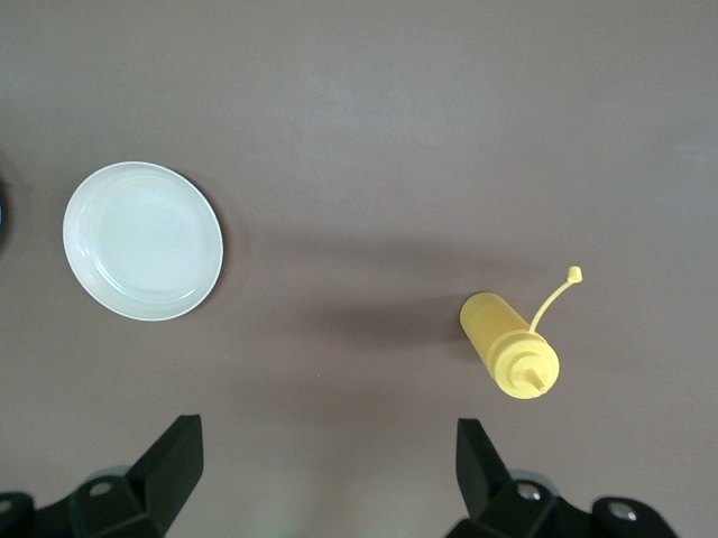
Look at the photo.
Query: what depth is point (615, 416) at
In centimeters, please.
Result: 58.9 centimeters
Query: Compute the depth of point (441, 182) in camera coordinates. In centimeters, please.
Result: 52.9 centimeters
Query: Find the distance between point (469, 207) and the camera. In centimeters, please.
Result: 53.5 centimeters
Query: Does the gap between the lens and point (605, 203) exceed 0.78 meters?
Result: No
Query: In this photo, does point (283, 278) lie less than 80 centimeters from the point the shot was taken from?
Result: Yes
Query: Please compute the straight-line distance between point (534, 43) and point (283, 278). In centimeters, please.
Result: 40.8 centimeters
